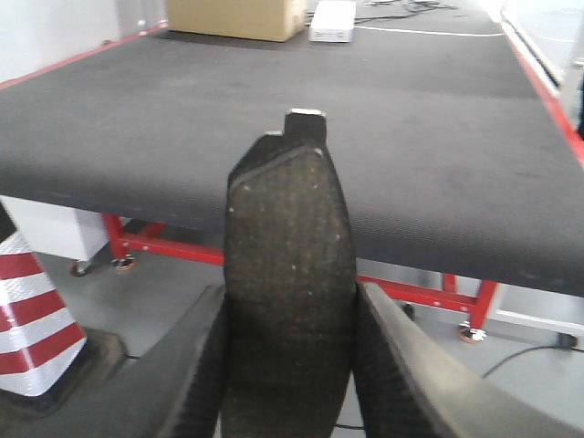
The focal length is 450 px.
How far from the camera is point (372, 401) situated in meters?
0.099

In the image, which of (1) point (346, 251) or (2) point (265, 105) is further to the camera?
(2) point (265, 105)

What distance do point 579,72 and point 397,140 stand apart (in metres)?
0.519

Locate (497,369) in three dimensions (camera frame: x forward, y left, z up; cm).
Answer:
(135.5, -61.8, -49.1)

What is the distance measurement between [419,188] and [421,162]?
0.299 ft

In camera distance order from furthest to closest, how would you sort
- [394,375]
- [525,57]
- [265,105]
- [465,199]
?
1. [525,57]
2. [265,105]
3. [465,199]
4. [394,375]

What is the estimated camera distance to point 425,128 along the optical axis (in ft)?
2.986

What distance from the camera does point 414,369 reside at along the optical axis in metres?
0.081

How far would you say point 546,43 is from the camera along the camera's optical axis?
131.3cm

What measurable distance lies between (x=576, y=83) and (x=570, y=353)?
84.8 cm

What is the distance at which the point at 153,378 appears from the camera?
0.079 metres

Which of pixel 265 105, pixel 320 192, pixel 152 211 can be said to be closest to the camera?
pixel 320 192

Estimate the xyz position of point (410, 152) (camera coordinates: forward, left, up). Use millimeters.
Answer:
(816, -216, 94)

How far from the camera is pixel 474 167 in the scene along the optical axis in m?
0.766

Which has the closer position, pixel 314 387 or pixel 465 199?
pixel 314 387

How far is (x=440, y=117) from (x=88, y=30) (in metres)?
1.101

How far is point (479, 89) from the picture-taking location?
1.120 metres

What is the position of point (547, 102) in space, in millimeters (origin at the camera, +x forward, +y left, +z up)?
(1049, -595, 236)

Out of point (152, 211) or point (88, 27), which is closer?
point (152, 211)

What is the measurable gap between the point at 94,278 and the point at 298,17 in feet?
3.984

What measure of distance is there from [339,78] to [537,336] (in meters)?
1.045

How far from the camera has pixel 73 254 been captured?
163.4 centimetres

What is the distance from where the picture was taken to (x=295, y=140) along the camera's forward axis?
11.6 centimetres
